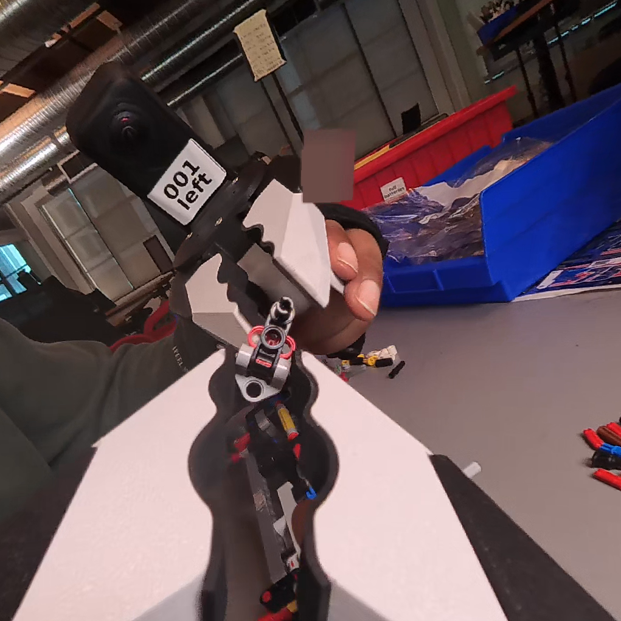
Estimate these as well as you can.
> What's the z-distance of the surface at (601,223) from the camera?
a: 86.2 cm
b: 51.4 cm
b
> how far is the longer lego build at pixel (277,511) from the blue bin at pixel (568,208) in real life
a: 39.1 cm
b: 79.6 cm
a
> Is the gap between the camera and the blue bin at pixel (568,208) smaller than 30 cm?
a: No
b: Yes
a
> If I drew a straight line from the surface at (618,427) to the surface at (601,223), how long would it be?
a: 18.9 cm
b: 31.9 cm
b
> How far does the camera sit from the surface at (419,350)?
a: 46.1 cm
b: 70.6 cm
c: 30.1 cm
a
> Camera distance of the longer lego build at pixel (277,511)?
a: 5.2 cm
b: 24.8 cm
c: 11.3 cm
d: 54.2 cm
b
